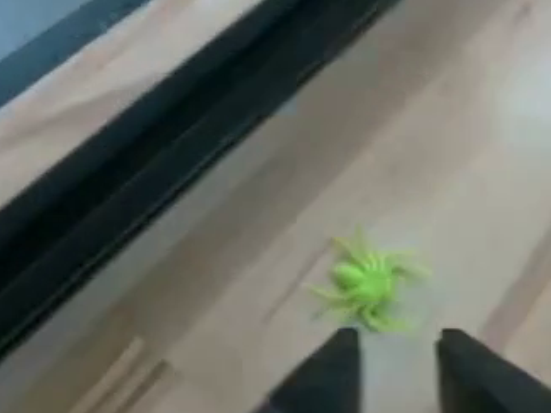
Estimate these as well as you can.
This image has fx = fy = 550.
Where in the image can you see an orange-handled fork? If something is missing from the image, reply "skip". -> skip
